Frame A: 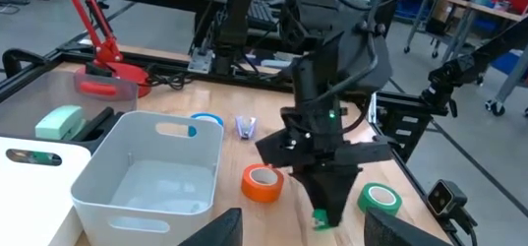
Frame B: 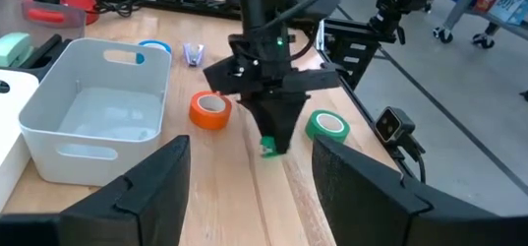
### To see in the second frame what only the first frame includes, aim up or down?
up

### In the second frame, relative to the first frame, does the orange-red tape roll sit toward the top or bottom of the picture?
top

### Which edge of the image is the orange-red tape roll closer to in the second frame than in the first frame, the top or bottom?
top

